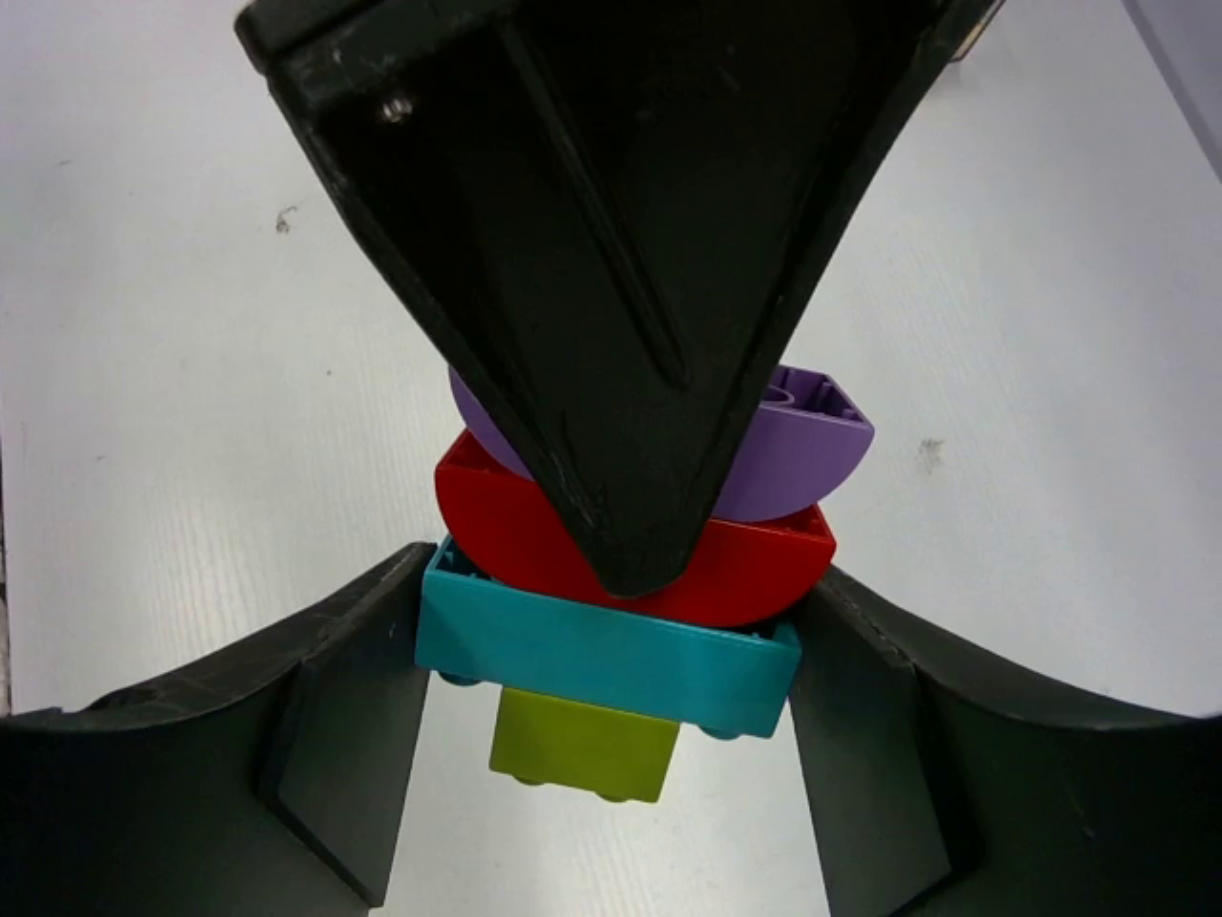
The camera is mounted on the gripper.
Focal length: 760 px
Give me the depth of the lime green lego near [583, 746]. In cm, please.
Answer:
Around 12.8 cm.
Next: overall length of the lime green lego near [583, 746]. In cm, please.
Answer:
Somewhere around 3.0 cm.
